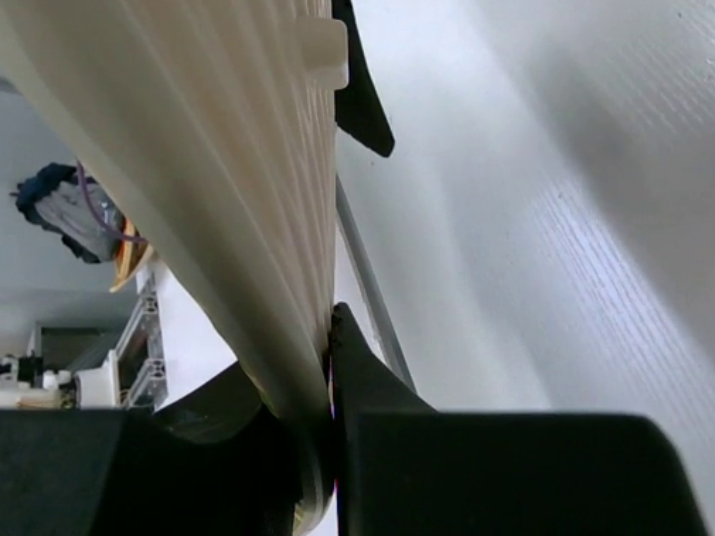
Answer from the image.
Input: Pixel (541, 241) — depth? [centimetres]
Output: About 33.5 centimetres.
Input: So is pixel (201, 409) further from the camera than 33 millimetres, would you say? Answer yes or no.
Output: Yes.
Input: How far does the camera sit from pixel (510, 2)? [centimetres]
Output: About 36.3 centimetres.
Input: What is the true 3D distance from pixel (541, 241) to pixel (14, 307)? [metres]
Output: About 2.611 metres.
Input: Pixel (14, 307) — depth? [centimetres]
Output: About 238.2 centimetres.
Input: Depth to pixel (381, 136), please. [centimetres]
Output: About 29.7 centimetres.
